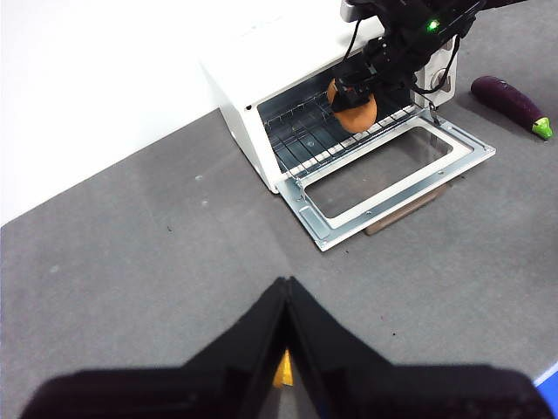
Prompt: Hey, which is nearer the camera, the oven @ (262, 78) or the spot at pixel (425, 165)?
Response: oven @ (262, 78)

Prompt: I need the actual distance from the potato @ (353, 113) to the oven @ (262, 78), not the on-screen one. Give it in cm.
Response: 14.3

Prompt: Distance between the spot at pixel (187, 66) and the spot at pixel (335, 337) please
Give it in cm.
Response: 83.0

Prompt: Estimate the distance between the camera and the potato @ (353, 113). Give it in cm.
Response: 58.8

